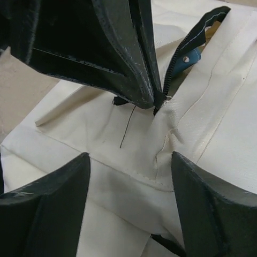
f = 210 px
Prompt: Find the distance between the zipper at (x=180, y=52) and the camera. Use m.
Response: Maybe 0.170 meters.

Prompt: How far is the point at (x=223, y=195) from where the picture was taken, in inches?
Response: About 2.8 inches from the camera.

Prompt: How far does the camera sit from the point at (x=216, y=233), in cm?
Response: Depth: 6.9 centimeters.

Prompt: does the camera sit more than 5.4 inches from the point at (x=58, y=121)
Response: Yes

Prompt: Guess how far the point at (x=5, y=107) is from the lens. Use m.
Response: Close to 0.372 meters.

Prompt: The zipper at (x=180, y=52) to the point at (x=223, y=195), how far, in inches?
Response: The distance is about 5.1 inches.

